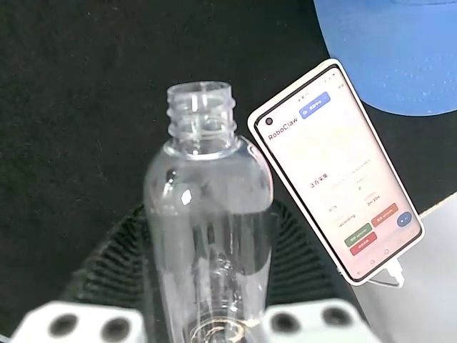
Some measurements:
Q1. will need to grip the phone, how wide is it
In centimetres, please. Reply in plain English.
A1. A gripper closing on the phone needs an opening of about 7.5 cm.

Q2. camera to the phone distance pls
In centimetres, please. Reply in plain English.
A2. The phone has a depth from the camera of 23.2 cm.

